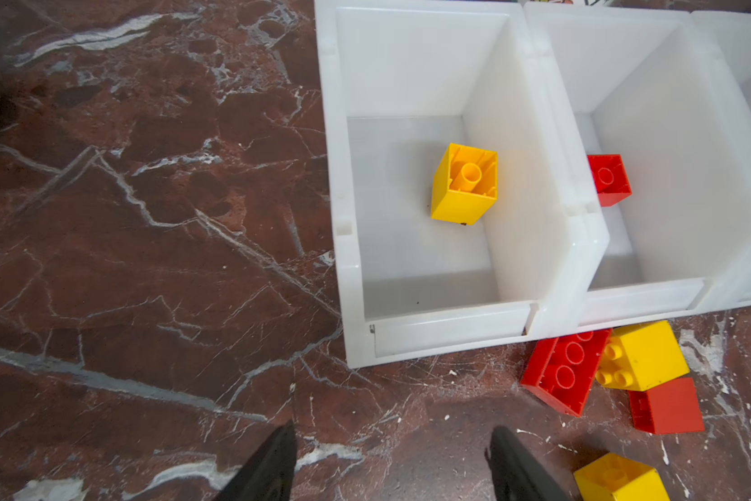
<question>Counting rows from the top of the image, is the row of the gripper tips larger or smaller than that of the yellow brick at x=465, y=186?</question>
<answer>Larger.</answer>
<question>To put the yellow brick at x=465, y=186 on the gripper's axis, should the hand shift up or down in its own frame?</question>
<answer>Up.</answer>
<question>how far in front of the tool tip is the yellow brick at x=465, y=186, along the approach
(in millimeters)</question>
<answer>129 millimeters.</answer>
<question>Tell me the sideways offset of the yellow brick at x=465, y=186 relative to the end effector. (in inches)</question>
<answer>Right 1.8 inches.</answer>
